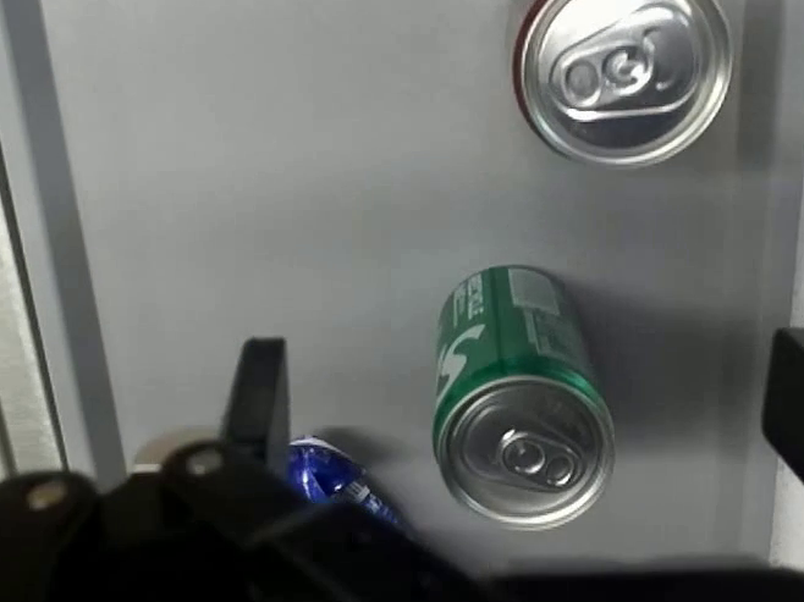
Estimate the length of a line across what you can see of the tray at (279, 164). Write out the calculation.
Real size ~ 30.4 cm
Opposite edges: (15, 205), (799, 205)
Size in the image = 799 - 15 = 784 px
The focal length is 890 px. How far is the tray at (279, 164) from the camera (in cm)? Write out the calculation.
Distance = focal length * real size / size in the image = 890 * 30.4 / 784 = 34.5 cm
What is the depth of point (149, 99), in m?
0.36
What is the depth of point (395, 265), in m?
0.37
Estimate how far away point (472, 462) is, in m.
0.27
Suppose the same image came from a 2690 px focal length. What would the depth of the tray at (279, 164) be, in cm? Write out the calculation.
Distance = focal length * real size / size in the image = 2690 * 30.4 / 784 = 104.3 cm
